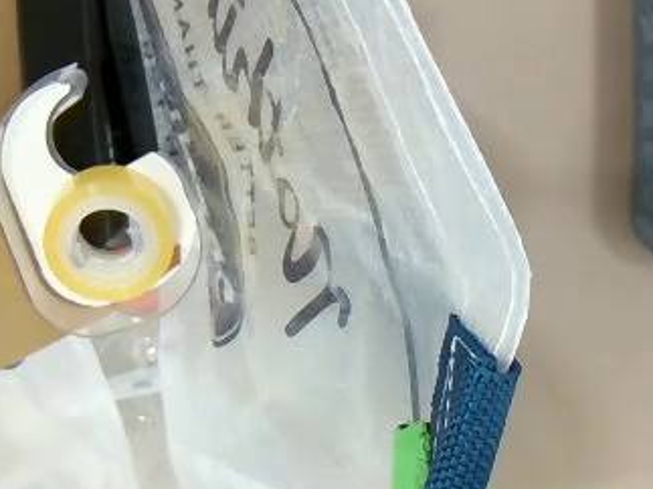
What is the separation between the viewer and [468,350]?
4.68 inches

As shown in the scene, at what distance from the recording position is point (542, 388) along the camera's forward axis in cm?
31.9

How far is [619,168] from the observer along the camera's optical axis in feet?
0.993

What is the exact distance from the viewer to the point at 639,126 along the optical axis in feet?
0.936

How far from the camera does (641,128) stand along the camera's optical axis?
0.280 metres

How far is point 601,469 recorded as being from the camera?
1.051ft

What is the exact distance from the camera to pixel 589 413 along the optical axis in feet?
1.042

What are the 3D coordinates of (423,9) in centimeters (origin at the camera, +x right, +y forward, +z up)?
(4.2, 30.6, 10.2)

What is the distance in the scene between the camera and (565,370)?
31.7 centimetres

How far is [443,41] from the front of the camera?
307mm
